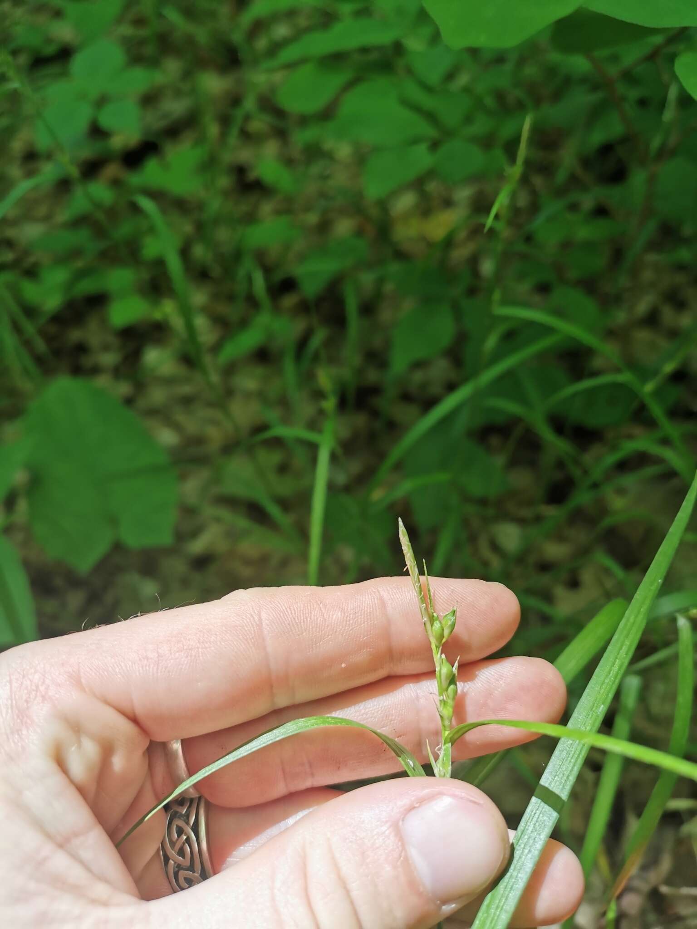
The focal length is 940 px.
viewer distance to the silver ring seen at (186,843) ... 17.4 cm
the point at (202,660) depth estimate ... 16.7 cm
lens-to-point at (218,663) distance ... 16.8 cm
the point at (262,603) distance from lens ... 17.4 cm
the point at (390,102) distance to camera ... 21.8 cm
